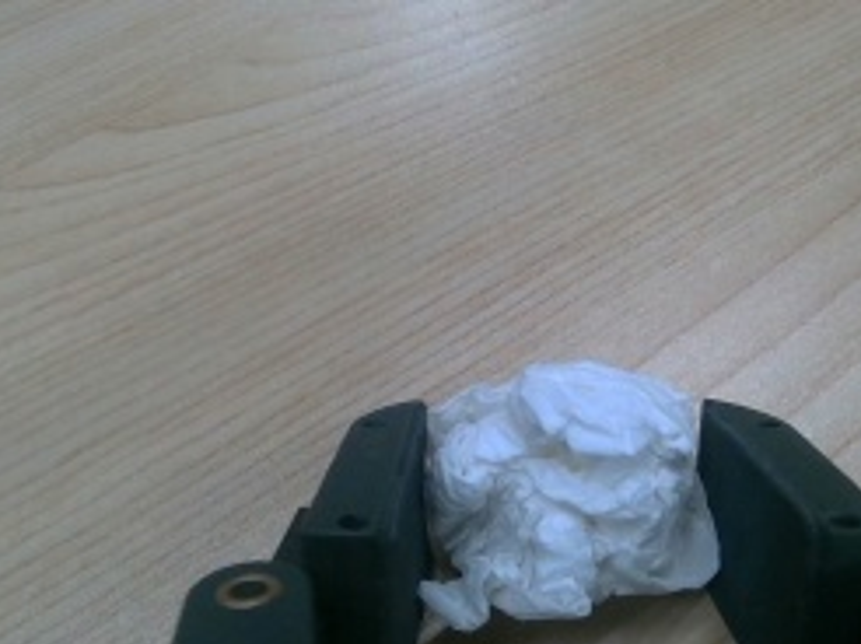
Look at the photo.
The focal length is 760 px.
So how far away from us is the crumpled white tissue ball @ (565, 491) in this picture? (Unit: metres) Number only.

0.083

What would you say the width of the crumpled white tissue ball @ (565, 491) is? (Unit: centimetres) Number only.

3.2

